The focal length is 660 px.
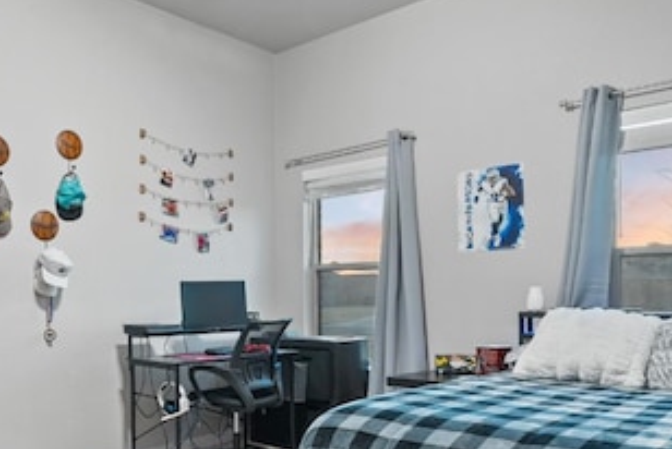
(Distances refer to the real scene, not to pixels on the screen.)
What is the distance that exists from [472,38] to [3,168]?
2.81 meters

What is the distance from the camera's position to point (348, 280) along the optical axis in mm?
4773

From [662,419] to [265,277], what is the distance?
10.9 feet

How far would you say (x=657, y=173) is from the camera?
12.1 feet

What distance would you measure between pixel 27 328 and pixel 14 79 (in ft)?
4.42

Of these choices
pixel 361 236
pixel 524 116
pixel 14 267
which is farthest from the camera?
pixel 361 236

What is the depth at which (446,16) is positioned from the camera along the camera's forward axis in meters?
4.36

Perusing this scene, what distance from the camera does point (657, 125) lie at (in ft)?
12.1

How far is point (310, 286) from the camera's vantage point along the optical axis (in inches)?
192

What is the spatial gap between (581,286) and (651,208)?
1.76ft

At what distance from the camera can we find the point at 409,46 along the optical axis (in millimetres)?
4502

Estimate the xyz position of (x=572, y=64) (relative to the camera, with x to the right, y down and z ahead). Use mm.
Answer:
(1213, -819, 3907)

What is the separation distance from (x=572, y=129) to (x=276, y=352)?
200 cm

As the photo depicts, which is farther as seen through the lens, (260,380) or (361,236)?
(361,236)

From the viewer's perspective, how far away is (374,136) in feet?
15.1

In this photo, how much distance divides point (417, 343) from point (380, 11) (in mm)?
2163

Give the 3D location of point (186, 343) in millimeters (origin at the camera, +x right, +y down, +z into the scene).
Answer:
(-997, 790, 4191)

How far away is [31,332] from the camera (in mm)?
3318

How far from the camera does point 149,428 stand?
3.86 meters

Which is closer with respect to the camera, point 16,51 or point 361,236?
point 16,51

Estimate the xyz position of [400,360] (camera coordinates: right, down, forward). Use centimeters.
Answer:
(38, 86, 413)

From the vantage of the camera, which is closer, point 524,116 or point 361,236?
point 524,116

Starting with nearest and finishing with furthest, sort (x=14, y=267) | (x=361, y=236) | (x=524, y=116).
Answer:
(x=14, y=267), (x=524, y=116), (x=361, y=236)
